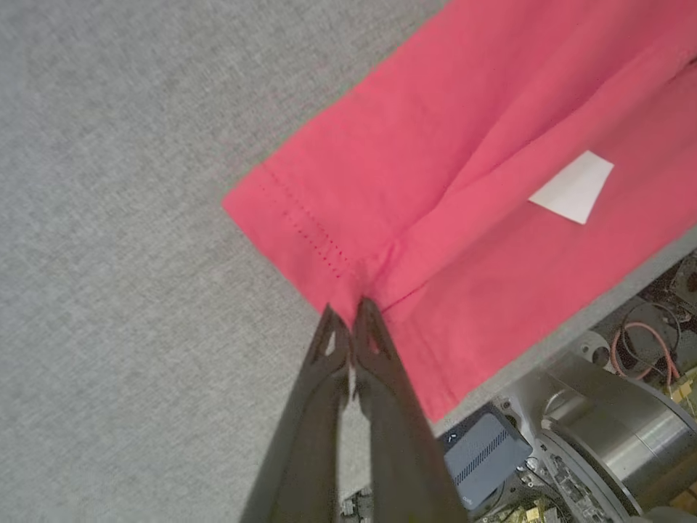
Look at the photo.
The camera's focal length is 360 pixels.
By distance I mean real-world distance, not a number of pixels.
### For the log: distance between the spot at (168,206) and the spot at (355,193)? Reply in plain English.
The Euclidean distance from the spot at (168,206) to the spot at (355,193) measures 0.063 meters.

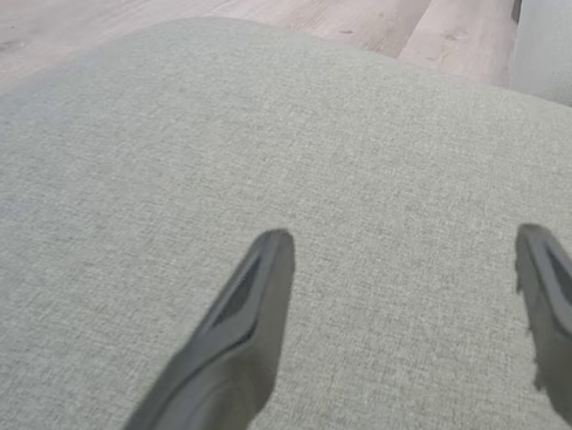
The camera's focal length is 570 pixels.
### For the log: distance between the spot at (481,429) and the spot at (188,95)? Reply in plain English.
The Euclidean distance from the spot at (481,429) to the spot at (188,95) measures 0.259 meters.

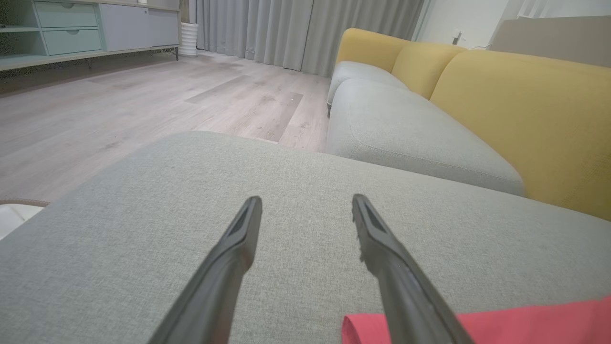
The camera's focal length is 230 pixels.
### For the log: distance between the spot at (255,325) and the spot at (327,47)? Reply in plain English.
The Euclidean distance from the spot at (255,325) to the spot at (327,47) measures 3.833 meters.

